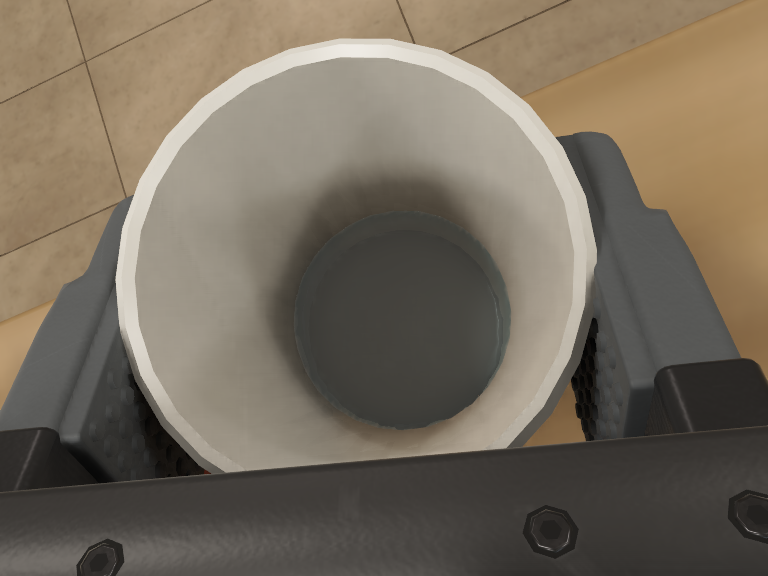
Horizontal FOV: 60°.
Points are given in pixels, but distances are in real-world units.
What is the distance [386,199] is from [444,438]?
62 mm

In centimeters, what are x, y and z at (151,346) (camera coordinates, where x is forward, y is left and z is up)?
(10.0, 3.5, -0.9)

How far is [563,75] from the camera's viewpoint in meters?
1.11

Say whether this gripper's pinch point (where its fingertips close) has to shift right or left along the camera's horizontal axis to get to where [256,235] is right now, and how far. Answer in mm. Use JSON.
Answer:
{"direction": "left", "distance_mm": 24}

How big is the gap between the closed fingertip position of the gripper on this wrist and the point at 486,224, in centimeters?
3.1

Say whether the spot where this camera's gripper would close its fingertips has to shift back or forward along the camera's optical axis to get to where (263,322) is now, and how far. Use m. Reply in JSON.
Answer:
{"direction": "forward", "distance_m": 0.019}

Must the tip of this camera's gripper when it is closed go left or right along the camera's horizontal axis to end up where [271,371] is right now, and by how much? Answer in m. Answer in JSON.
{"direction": "left", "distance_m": 0.022}

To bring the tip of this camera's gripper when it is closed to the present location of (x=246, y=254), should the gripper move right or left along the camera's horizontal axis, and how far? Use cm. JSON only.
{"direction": "left", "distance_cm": 2.6}

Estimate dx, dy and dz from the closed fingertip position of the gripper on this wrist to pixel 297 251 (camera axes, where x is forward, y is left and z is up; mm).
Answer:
(30, 19, 0)

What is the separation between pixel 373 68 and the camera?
0.10 m

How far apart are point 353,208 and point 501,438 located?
86 mm

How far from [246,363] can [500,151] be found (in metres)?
0.06

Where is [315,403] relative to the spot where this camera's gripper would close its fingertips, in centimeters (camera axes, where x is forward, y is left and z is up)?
(2.5, 1.4, -3.6)

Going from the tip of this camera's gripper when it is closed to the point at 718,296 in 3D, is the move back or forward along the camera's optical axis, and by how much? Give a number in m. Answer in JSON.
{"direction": "forward", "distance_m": 0.073}

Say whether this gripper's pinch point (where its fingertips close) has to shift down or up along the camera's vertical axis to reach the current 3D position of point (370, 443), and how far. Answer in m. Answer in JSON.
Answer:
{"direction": "down", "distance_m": 0.041}

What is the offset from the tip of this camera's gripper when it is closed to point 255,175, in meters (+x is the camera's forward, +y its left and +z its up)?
(-0.007, 0.022, 0.012)

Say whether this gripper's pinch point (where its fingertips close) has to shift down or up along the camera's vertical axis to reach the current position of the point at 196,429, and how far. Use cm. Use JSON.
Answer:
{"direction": "down", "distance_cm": 2.9}

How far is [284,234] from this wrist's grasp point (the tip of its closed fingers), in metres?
0.03

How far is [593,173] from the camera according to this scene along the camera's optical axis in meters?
0.10

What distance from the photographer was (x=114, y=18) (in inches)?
51.44
